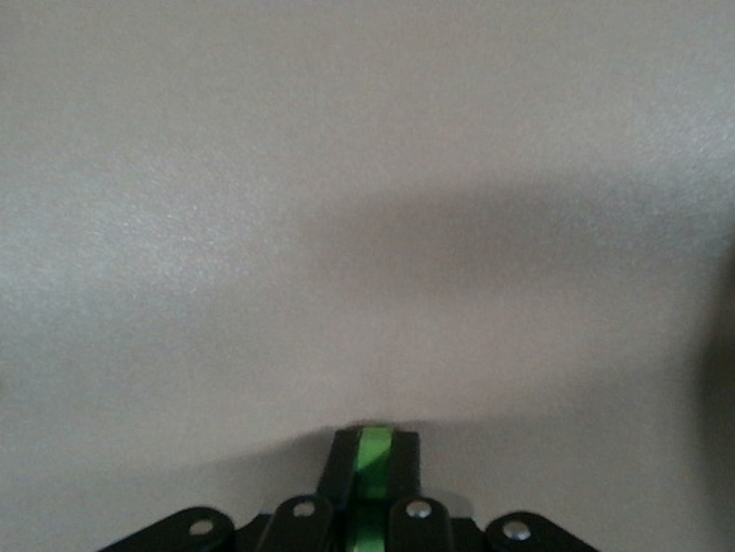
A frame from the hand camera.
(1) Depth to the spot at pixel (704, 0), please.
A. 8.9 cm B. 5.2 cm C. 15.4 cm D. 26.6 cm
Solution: C.
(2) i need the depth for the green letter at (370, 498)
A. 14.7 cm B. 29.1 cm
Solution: A.
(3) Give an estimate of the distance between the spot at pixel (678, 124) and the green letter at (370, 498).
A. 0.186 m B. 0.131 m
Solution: B.
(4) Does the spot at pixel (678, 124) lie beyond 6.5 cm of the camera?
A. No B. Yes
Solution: B.
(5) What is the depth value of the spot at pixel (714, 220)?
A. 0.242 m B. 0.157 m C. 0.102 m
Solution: B.
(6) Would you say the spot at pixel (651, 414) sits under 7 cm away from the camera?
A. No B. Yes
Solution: A.
